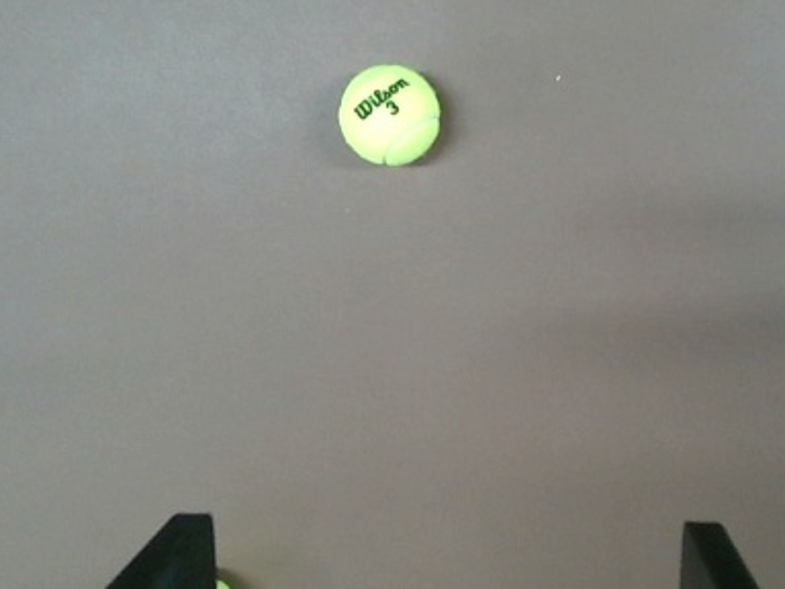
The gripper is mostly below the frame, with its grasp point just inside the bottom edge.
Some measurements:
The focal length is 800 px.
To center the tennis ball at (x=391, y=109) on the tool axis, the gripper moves 6.1 cm left and 13.4 cm up.
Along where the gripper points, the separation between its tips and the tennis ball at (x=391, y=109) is 37.1 cm.
